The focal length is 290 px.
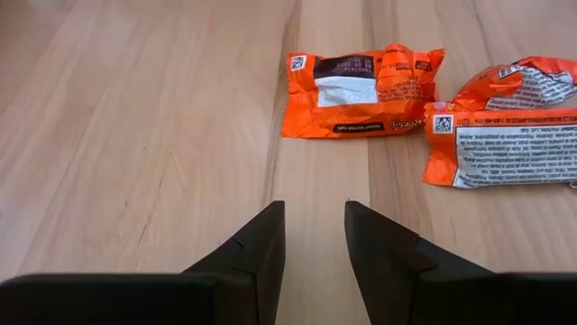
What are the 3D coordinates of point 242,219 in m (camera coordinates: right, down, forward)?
(-0.021, 0.023, 0.125)

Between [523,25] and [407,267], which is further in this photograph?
[523,25]

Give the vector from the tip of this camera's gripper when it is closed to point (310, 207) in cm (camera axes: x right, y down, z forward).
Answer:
(-0.2, -0.1, 1.8)

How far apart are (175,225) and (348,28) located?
5.85 inches

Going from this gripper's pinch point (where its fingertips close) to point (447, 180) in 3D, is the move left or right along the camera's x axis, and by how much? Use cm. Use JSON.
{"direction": "right", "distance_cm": 6.0}

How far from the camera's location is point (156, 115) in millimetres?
149

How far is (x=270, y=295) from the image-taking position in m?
0.079

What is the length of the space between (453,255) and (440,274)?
0.012 meters

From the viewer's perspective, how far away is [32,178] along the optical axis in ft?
0.438

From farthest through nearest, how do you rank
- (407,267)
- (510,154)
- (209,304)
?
(510,154) > (407,267) > (209,304)

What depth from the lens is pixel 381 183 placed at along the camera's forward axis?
0.433 ft

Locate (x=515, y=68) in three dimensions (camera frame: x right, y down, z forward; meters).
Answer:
(0.102, -0.044, 0.131)

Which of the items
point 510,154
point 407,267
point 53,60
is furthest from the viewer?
point 53,60

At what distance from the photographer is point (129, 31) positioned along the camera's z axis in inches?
7.01

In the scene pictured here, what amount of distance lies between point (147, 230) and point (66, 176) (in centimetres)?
5.0

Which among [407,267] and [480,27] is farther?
[480,27]

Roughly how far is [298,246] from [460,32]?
0.162 meters

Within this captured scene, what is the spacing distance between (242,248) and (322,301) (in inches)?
2.29

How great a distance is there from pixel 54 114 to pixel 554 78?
0.246 m

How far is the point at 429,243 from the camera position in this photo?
2.81 inches

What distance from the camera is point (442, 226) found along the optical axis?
0.404ft

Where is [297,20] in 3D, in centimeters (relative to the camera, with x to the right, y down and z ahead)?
(0.4, -9.1, 18.2)

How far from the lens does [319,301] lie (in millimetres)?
110

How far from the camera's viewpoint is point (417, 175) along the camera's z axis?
13.4 centimetres

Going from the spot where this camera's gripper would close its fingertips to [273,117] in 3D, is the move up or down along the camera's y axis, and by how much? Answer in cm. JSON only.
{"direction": "up", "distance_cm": 4.3}

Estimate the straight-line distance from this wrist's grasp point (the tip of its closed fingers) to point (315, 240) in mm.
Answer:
16

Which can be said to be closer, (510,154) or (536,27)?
(510,154)
